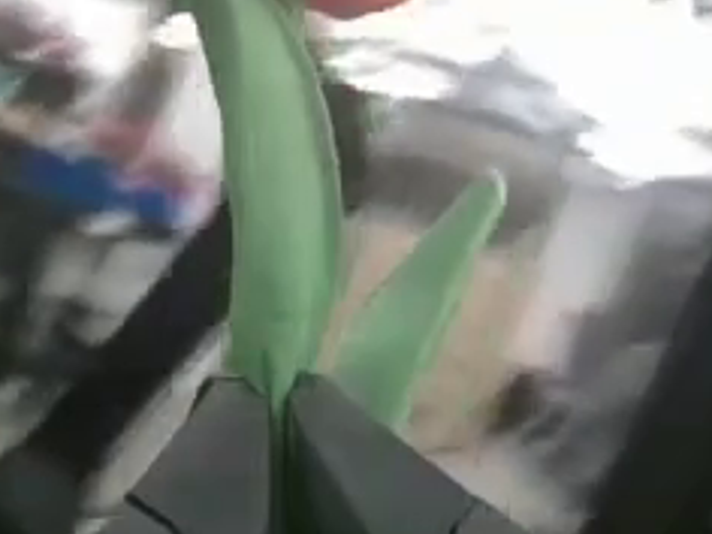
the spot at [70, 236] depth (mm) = 3488
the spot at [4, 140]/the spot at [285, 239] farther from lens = spot at [4, 140]
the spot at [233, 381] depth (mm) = 104
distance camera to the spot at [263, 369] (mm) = 108
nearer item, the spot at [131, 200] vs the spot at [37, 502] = spot at [37, 502]
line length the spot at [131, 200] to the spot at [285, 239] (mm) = 3519
